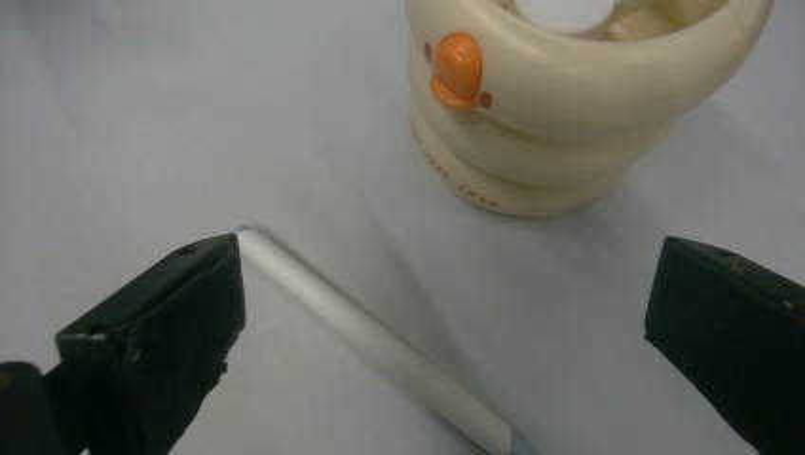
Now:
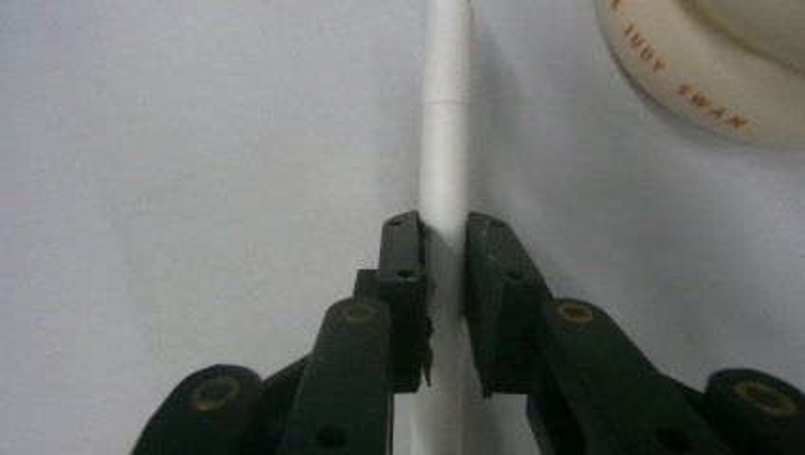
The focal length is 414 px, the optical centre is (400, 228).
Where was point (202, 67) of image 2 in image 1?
[157, 197]
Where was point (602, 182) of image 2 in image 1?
[436, 247]
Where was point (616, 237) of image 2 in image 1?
[449, 282]
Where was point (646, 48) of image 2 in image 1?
[437, 165]
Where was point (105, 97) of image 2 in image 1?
[81, 224]
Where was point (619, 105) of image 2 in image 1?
[441, 197]
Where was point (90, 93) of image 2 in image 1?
[68, 223]
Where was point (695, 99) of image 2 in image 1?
[468, 193]
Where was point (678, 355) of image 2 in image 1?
[498, 355]
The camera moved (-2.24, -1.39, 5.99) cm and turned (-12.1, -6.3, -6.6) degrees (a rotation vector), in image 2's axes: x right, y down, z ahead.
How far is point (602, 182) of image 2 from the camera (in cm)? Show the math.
Same point in image 1: (436, 247)
Lens distortion: small
With the camera's turn undone = (436, 247) rotated by (12.1, 6.3, 6.6) degrees = (486, 165)
Parallax in x = 486 - 602 = -116 px
Pixels from centre = 486 - 400 = 86 px
Depth = (focal length * move right - pixels from centre * move ahead) / parallax = (414 * (-2.24) - 86 * 5.99) / (-116) = (-927.36 - 515.14) / (-116) = -1442.5 / (-116) = 12.4 cm
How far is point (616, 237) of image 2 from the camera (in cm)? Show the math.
Same point in image 1: (449, 282)
Lens distortion: small
With the camera's turn undone = (449, 282) rotated by (12.1, 6.3, 6.6) degrees = (494, 202)
Parallax in x = 494 - 616 = -122 px
Pixels from centre = 494 - 400 = 94 px
Depth = (focal length * move right - pixels from centre * move ahead) / parallax = (414 * (-2.24) - 94 * 5.99) / (-122) = (-927.36 - 563.06) / (-122) = -1490.42 / (-122) = 12.2 cm
